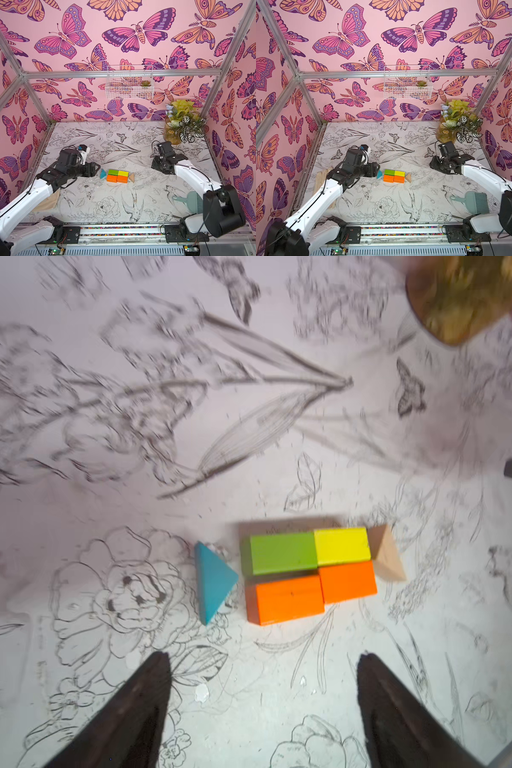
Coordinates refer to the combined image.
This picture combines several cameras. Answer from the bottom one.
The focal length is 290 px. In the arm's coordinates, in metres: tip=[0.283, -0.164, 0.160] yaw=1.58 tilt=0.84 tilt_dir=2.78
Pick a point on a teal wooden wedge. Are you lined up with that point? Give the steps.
Teal wooden wedge: at (214, 581)
Where the gripper would land if lowered straight down: (195, 630)
Offset right in the image ~ 0.007 m
Offset up in the image ~ 0.033 m
Image right, in the arm's axes = (cos(yaw), sin(yaw)) = (cos(1.58), sin(1.58)) = (-0.009, 1.000)
Image up, in the arm's axes = (-sin(yaw), cos(yaw)) = (-1.000, -0.009)
Move = offset right * image right + offset up * image up = 0.007 * (-0.009, 1.000) + 0.033 * (-1.000, -0.009) = (-0.033, 0.007) m
New position = tip + move = (0.283, -0.164) + (-0.033, 0.007) = (0.250, -0.157) m
Distance to move = sqrt((-0.033)**2 + 0.007**2) = 0.034 m
Lined up (within 0.02 m)? 0.034 >= 0.02, so no
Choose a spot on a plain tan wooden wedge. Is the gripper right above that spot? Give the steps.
Plain tan wooden wedge: at (387, 555)
Where the gripper would land if lowered straight down: (195, 630)
Offset right in the image ~ 0.176 m
Offset up in the image ~ 0.059 m
Image right, in the arm's axes = (cos(yaw), sin(yaw)) = (cos(1.58), sin(1.58)) = (-0.009, 1.000)
Image up, in the arm's axes = (-sin(yaw), cos(yaw)) = (-1.000, -0.009)
Move = offset right * image right + offset up * image up = 0.176 * (-0.009, 1.000) + 0.059 * (-1.000, -0.009) = (-0.061, 0.175) m
New position = tip + move = (0.283, -0.164) + (-0.061, 0.175) = (0.222, 0.011) m
Distance to move = sqrt((-0.061)**2 + 0.175**2) = 0.185 m
Lined up (within 0.02 m)? 0.185 >= 0.02, so no
